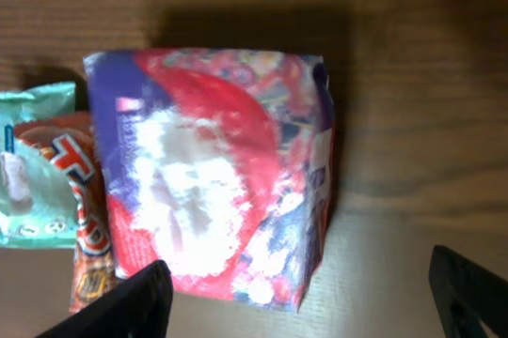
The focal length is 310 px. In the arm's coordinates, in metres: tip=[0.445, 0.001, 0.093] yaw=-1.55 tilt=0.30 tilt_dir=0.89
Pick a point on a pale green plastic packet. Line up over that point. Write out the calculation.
Pale green plastic packet: pixel (35, 203)
Where the gripper would land: (315, 218)
Gap right in the picture ≈ -0.197 m
Gap up in the picture ≈ -0.018 m, after correcting for the viewing angle (in raw pixels, the point is above the landing spot)
Picture right, in the arm's axes = (cos(yaw), sin(yaw)) = (cos(-1.55), sin(-1.55)) = (0.021, -1.000)
Picture up, in the arm's axes = (-sin(yaw), cos(yaw)) = (1.000, 0.021)
Move = gap right × picture right + gap up × picture up = -0.197 × (0.021, -1.000) + (-0.018) × (1.000, 0.021) = (-0.022, 0.197) m
Target = tip + move = (0.445, 0.001) + (-0.022, 0.197) = (0.423, 0.198) m
Length of the move = √((-0.022)² + 0.197²) = 0.198 m
Lined up before moving (within 0.02 m)? 0.198 ≥ 0.02, so no
